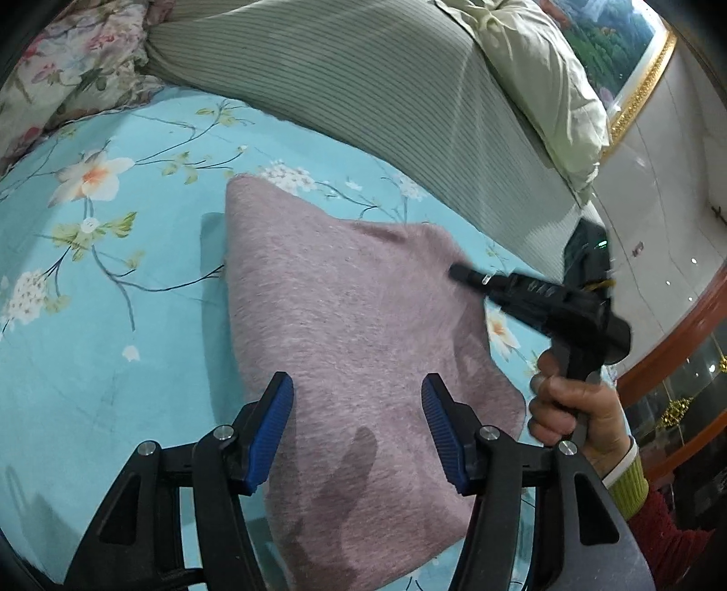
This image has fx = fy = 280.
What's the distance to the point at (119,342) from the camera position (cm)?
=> 12.4 centimetres.
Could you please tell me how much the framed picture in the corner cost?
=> I'm sorry, but I can't tell the picture's price from a photo.
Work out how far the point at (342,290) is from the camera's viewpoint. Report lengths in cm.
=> 19.7 centimetres.
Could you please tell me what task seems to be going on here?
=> Folding or arranging a piece of fabric
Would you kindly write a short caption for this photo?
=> A hand-held gripper reaches over a soft mauve cloth on a blue floral bedspread.
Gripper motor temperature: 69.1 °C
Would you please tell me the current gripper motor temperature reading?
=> The gripper motor temperature reads 69.1 °C.
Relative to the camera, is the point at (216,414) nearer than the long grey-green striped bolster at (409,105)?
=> Yep.
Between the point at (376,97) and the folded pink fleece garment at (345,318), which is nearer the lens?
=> The folded pink fleece garment at (345,318).
